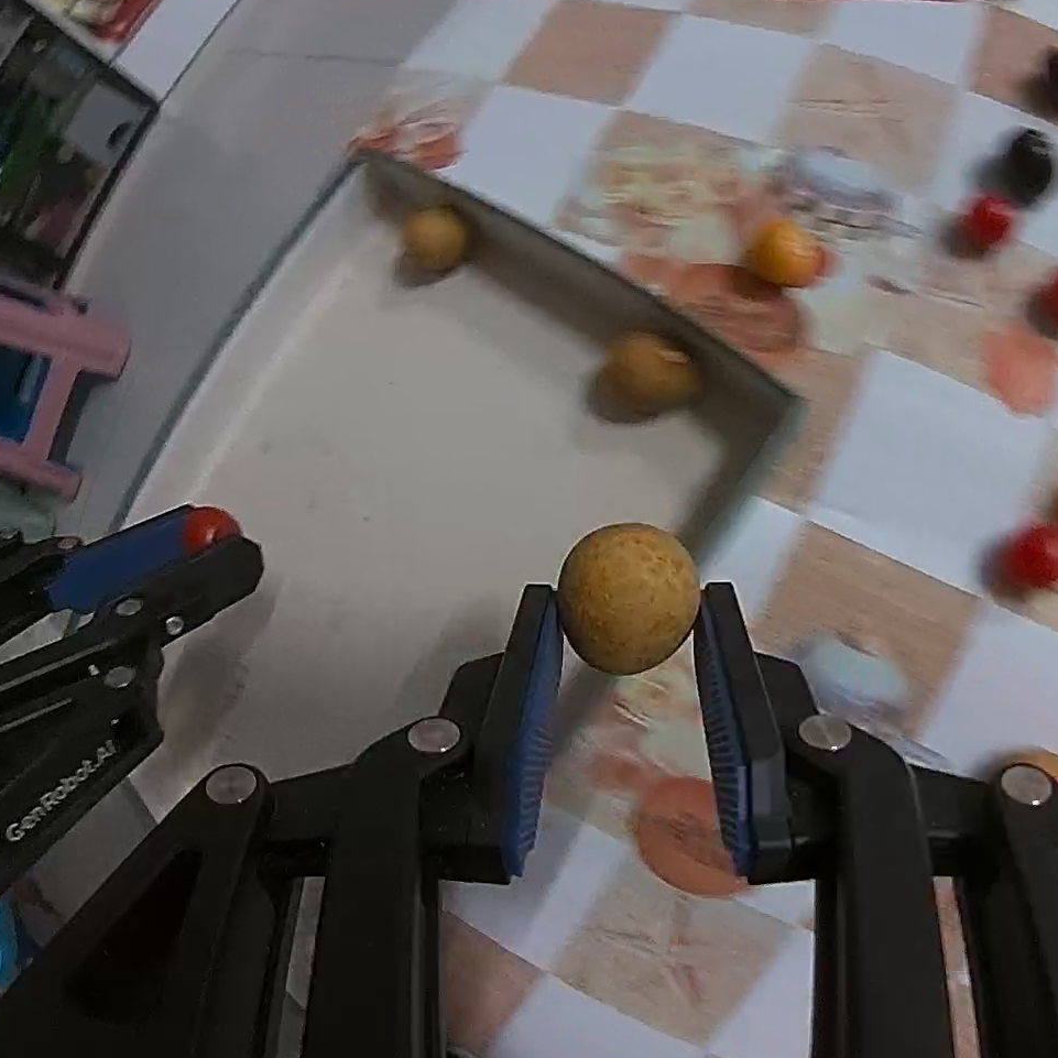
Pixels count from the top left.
1. Towing the tan round fruit seen at (625, 591) and the red tomato seen at (203, 527) away from the lens together, is the red tomato seen at (203, 527) the trailing one?
no
2. Camera's view: is rightward or leftward the way to push the red tomato seen at (203, 527) so it ends up touching the tan round fruit seen at (625, 591)?
rightward
3. If the tan round fruit seen at (625, 591) were moved slightly leftward in the frame, would it get farther from the red tomato seen at (203, 527) in the image?
no
